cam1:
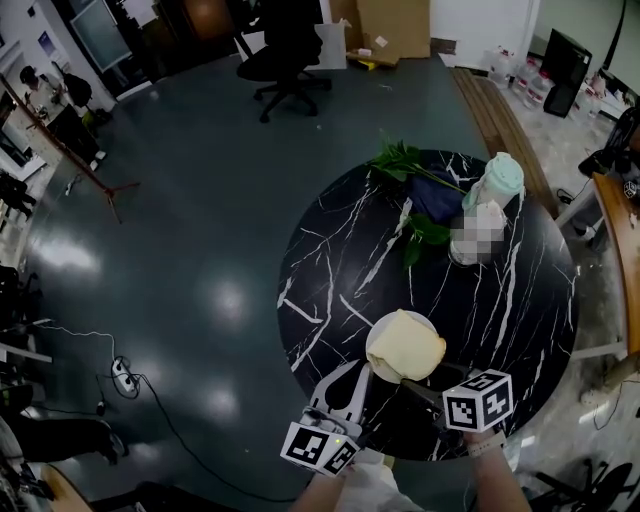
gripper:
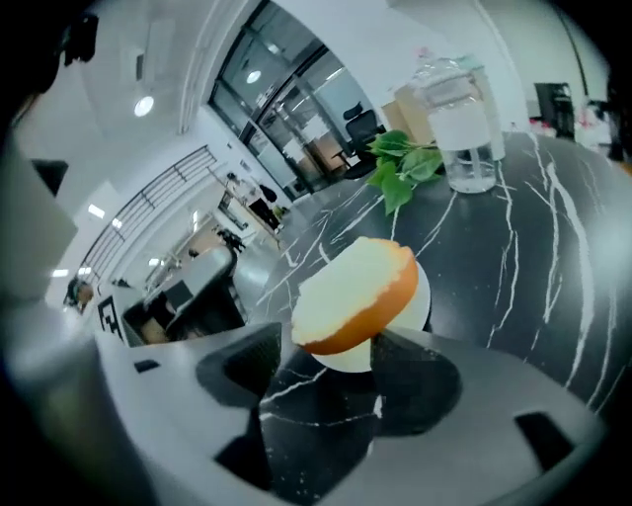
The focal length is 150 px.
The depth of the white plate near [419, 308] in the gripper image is 11 cm.
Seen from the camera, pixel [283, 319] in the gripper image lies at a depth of 22 cm.
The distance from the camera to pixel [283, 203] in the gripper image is 428 cm.
